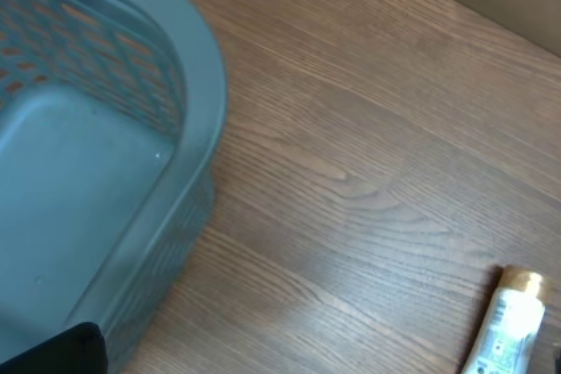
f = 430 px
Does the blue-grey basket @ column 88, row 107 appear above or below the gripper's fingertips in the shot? Above
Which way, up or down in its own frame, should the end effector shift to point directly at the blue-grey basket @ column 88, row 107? Down
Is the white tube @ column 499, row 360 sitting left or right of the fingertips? Right
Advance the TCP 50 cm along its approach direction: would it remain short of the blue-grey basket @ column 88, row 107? No
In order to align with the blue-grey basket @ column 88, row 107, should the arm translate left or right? Left
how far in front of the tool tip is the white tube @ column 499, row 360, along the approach 0.239 m
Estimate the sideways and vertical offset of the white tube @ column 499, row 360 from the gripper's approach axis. Right 0.171 m, then down 0.258 m
